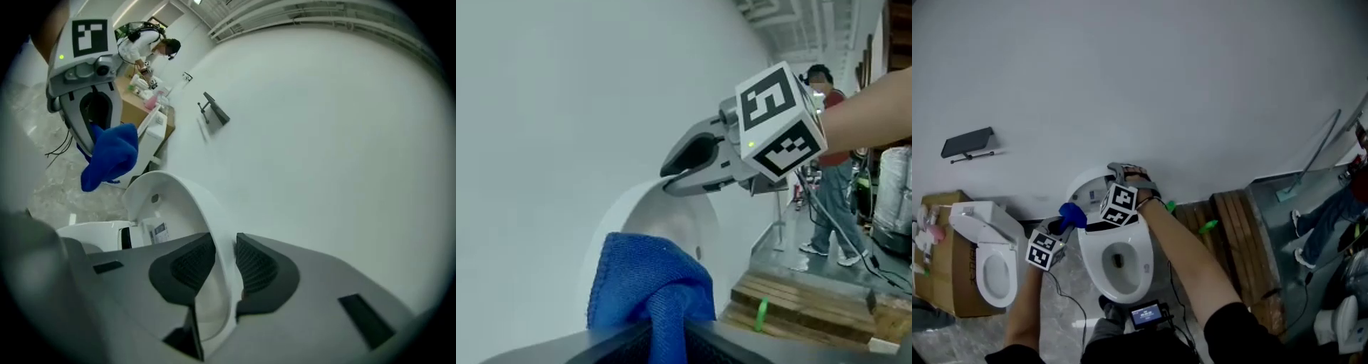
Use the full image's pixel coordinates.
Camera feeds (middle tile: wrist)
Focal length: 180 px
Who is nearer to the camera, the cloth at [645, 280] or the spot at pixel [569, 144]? The cloth at [645, 280], I think.
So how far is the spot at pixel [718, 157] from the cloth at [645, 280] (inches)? approx 6.4 in
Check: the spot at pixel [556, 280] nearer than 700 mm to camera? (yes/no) yes
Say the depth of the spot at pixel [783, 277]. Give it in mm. It's 1174 mm away.
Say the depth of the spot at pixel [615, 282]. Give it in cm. Its depth is about 8.6 cm.
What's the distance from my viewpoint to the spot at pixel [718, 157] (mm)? It's 212 mm away.
